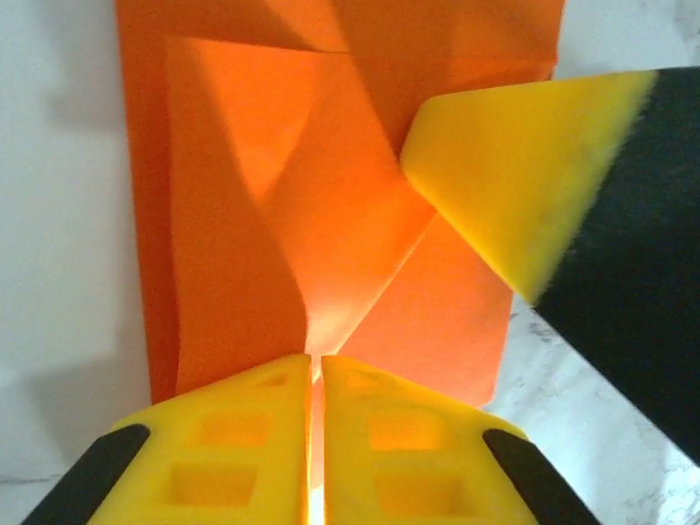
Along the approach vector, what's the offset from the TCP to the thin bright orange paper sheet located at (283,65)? It's 10 mm.
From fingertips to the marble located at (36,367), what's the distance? Looks like 50 mm.
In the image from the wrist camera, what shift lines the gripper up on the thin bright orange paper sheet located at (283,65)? Move 6 mm left and 59 mm up to align with the thin bright orange paper sheet located at (283,65).
